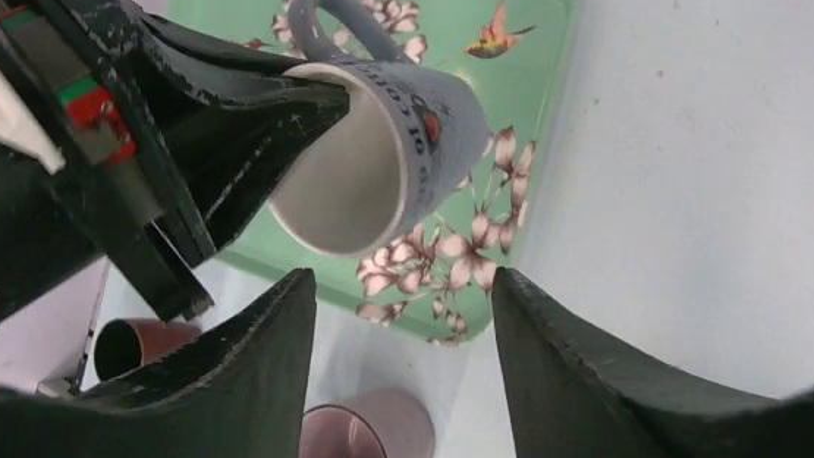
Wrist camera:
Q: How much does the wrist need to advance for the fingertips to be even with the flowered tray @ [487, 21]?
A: 33.5 cm in the pointing direction.
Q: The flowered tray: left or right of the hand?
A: Hmm, right.
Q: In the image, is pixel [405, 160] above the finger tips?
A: Yes.
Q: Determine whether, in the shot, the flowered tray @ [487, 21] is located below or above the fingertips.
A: The flowered tray @ [487, 21] appears above the fingertips in the shot.
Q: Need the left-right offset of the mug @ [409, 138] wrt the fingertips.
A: Close to 0.2 cm right.
